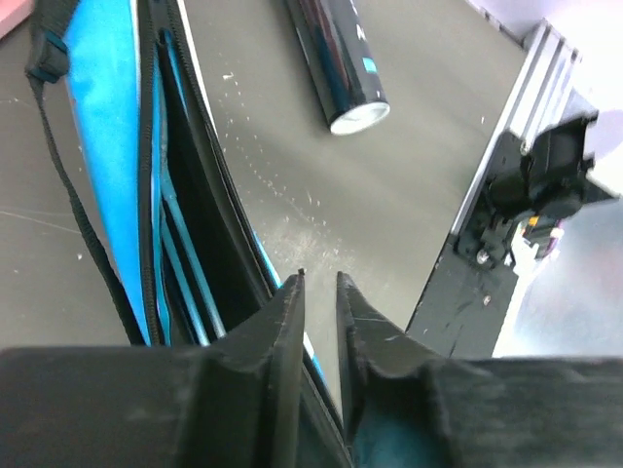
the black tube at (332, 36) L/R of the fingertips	right
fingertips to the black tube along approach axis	32.8 cm
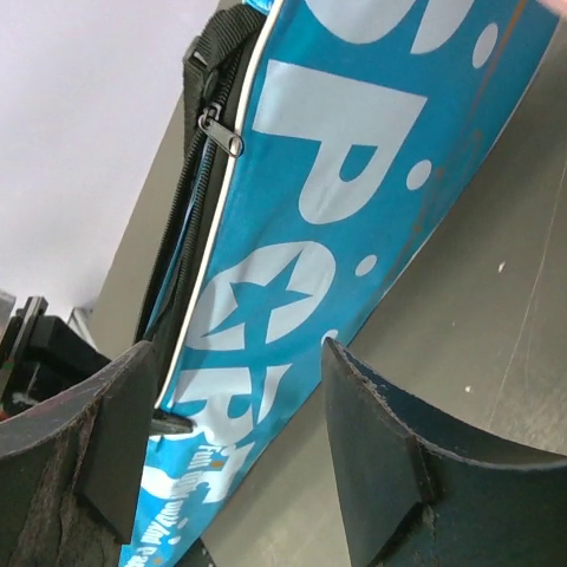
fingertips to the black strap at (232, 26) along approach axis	9.5 cm
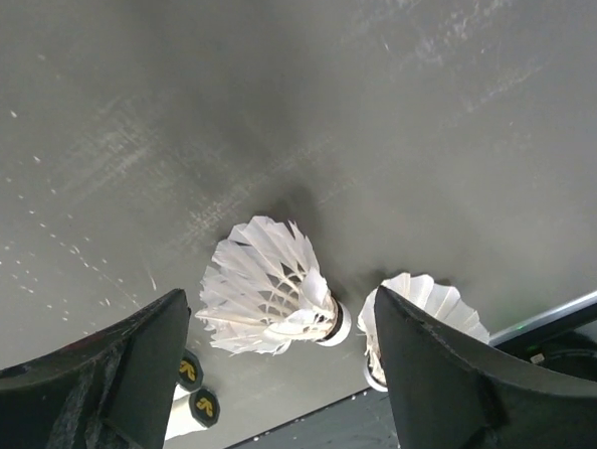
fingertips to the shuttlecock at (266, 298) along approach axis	2.8 cm
